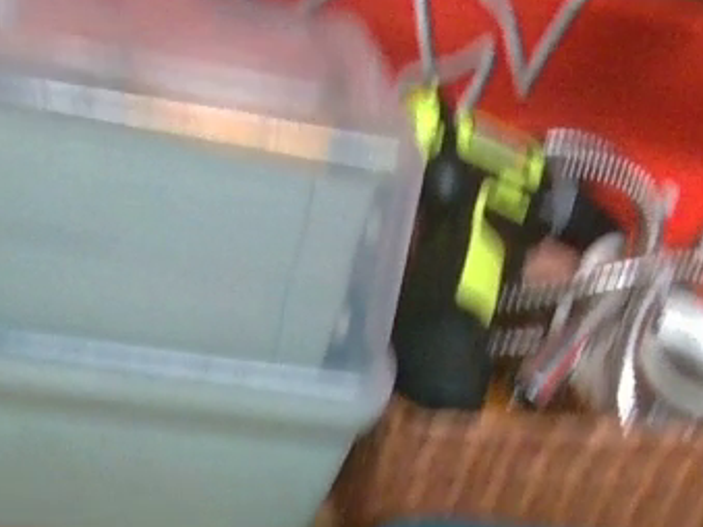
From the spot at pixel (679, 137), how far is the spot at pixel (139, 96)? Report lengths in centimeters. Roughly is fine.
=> approximately 39cm
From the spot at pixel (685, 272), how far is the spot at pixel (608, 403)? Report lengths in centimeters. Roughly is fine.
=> approximately 8cm
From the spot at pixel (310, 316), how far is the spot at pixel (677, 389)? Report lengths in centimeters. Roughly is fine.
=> approximately 24cm
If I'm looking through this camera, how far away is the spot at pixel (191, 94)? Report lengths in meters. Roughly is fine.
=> approximately 0.28m
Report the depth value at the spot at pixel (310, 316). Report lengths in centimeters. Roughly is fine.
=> approximately 30cm
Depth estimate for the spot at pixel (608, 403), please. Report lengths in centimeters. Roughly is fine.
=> approximately 41cm
